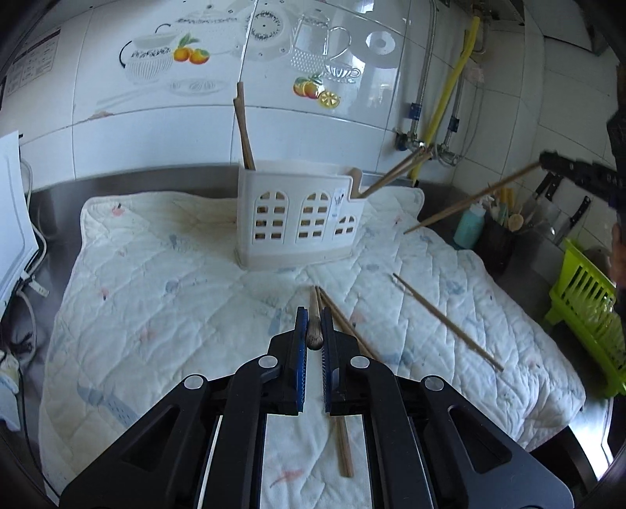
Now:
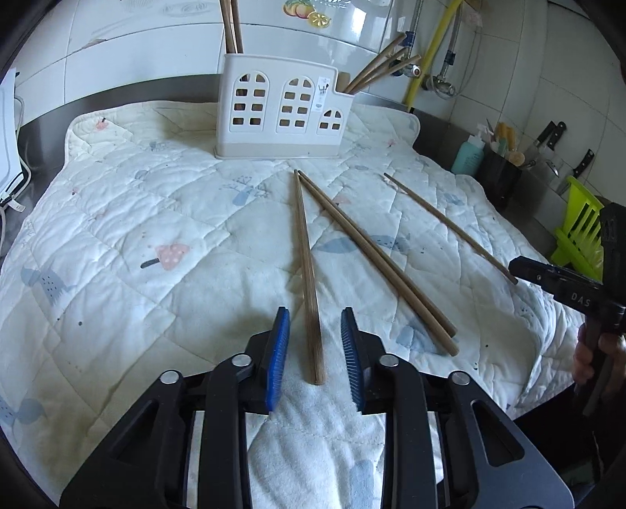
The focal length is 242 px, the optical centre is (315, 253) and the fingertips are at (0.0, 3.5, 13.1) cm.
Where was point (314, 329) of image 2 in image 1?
[345, 444]
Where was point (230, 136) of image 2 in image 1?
[253, 249]
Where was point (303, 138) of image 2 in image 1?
[320, 245]
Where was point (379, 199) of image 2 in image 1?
[389, 309]
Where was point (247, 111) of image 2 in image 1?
[268, 227]
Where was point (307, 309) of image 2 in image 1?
[338, 430]
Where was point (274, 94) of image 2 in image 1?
[293, 211]
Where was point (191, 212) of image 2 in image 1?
[234, 344]
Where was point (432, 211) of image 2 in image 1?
[434, 312]
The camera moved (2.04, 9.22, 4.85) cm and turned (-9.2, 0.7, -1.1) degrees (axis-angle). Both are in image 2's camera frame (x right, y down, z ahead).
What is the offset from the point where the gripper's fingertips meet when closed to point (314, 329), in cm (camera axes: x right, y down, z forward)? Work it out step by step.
In image 1: (345, 444)
Lens distortion: too large to triangulate
Depth ≈ 13.2 cm
Right of the camera ≈ 0.0 cm
Down from the camera ≈ 4.3 cm
From the fingertips = (right, down, depth) − fingertips = (0.0, 4.3, 13.2) − (0.0, 3.5, 13.1) = (0.0, 0.8, 0.1) cm
Is that point where the fingertips would close? yes
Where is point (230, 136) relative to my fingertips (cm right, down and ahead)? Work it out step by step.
In image 1: (253, 249)
Lens distortion: too large to triangulate
Depth ≈ 27.1 cm
Right of the camera ≈ -10.9 cm
Down from the camera ≈ -15.1 cm
From the fingertips = (right, down, depth) − fingertips = (-10.9, -15.1, 27.1) − (0.0, 3.5, 13.1) = (-10.9, -18.6, 14.0) cm
Is that point where the fingertips would close? no
